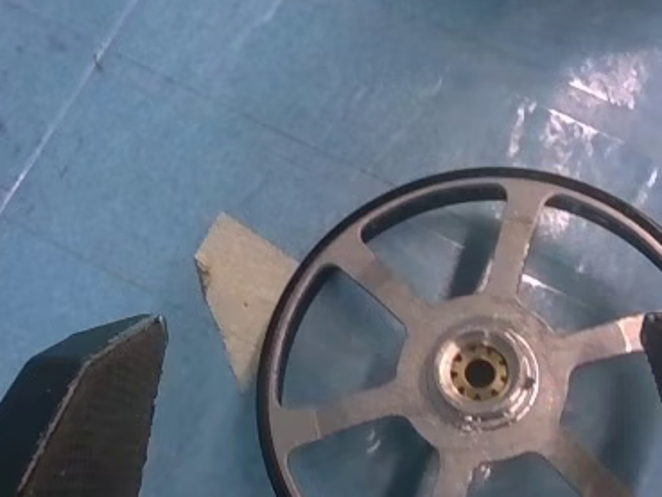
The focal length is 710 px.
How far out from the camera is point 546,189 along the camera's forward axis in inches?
5.46

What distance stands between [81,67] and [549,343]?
12.4cm

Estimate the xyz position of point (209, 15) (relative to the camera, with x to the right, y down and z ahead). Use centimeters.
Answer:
(-2.9, -5.6, 17.1)

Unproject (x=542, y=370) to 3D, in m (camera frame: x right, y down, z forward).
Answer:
(0.039, 0.022, 0.128)

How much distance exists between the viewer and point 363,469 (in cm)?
14.5

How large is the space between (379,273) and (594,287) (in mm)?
49

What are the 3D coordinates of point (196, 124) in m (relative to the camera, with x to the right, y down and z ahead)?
(-0.031, -0.029, 0.165)

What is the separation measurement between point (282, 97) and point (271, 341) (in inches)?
2.34

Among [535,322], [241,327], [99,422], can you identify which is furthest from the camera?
[241,327]

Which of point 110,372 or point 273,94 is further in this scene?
point 273,94

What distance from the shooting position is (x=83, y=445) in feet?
0.241

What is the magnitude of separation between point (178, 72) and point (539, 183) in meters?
0.087

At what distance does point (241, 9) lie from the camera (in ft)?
0.562

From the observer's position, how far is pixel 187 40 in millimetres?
170

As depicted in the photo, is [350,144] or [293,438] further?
[350,144]

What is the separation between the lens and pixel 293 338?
14.4 centimetres

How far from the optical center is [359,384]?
0.149m

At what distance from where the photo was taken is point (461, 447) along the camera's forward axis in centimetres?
12.6

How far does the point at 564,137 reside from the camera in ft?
0.529

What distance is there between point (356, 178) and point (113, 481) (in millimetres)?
95

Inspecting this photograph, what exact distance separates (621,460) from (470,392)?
0.135ft

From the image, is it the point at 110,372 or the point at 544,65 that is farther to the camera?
the point at 544,65

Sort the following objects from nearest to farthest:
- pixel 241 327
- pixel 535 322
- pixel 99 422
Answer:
pixel 99 422, pixel 535 322, pixel 241 327
